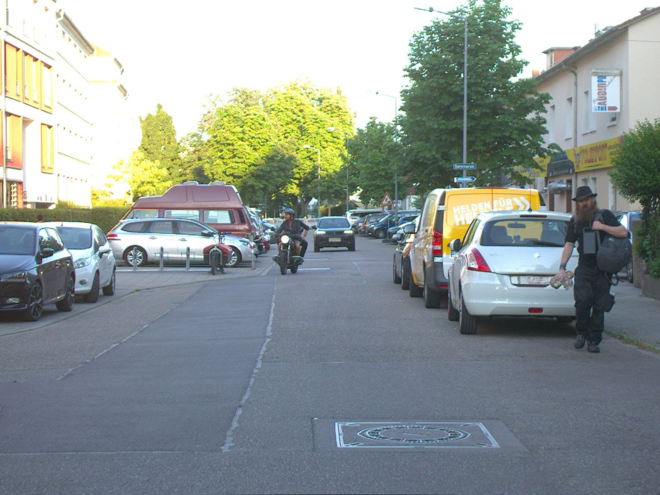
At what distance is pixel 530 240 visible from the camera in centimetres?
1866

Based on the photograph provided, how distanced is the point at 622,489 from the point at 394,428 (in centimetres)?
227

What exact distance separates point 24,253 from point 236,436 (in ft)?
42.5

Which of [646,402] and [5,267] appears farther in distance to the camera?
[5,267]

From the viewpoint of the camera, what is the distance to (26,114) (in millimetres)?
72594

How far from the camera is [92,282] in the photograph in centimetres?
2554

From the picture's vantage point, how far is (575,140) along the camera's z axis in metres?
61.8

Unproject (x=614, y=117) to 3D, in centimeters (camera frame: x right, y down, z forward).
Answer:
(1081, -492, 5378)

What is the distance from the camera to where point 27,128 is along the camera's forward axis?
72729mm

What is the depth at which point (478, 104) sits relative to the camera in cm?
5110

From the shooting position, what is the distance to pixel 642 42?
4874 centimetres

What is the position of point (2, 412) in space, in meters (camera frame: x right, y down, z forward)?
(-2.38, 1.19, 10.25)

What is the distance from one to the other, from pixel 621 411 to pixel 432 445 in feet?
6.71

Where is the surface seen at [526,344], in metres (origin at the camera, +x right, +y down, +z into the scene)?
(2.18, 1.06, 15.68)

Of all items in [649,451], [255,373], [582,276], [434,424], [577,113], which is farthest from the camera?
[577,113]

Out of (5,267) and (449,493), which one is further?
(5,267)

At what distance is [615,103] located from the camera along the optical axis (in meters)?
49.9

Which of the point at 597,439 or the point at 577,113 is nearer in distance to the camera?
the point at 597,439

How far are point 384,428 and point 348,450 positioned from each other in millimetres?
860

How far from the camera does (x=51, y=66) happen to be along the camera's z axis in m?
79.5

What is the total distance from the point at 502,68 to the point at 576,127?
986 cm

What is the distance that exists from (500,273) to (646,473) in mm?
8375

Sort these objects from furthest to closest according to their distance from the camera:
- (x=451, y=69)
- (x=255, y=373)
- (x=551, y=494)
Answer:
1. (x=451, y=69)
2. (x=255, y=373)
3. (x=551, y=494)
